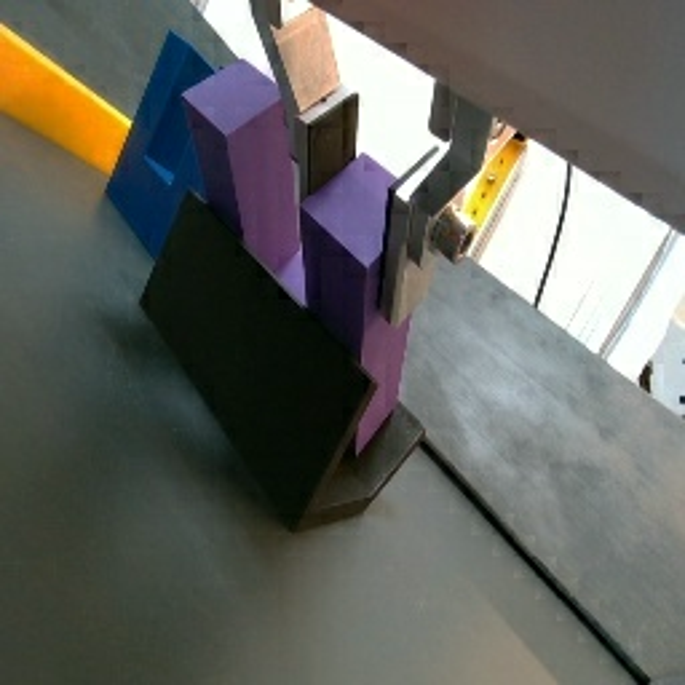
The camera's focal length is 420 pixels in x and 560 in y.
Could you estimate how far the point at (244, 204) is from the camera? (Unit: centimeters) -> 17.4 centimetres
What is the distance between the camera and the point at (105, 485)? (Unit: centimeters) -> 10.6 centimetres
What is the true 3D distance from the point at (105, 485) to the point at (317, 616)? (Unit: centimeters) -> 6.4 centimetres
